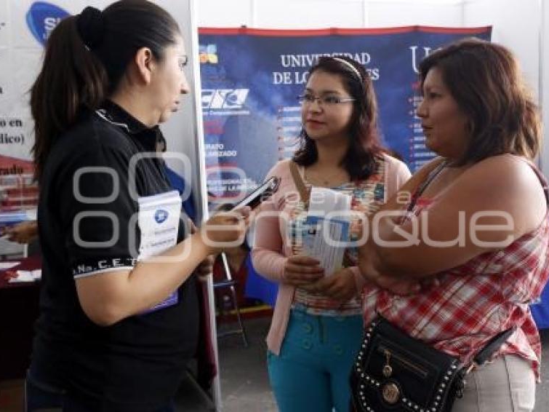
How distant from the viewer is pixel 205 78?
3.85m

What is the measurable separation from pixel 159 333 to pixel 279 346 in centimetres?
53

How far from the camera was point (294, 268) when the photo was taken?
56.5 inches

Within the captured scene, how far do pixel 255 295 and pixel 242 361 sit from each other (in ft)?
1.43

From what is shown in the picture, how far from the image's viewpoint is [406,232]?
1073 millimetres

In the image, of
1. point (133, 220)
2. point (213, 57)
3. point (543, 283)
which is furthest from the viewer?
point (213, 57)

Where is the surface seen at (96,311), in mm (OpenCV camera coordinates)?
(-289, 170, 891)

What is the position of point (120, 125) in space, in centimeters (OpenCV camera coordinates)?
(-27, -14, 97)

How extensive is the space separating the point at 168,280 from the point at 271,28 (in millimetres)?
3599

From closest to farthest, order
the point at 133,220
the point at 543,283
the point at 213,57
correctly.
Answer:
1. the point at 133,220
2. the point at 543,283
3. the point at 213,57

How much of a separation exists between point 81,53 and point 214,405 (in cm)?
216

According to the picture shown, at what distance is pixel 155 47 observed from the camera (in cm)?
100

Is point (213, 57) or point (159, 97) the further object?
point (213, 57)

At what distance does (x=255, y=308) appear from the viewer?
444cm

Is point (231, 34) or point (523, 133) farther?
point (231, 34)

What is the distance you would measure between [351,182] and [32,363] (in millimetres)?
913

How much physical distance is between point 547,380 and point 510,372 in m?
2.37

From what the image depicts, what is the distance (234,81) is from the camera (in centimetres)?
393

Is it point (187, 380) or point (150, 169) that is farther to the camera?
point (187, 380)

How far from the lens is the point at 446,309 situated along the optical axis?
105 cm

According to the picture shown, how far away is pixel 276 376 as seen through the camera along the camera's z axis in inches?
59.7

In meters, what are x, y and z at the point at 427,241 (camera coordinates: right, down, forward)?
(0.28, 0.07, 1.01)

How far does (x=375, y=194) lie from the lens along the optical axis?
151 cm
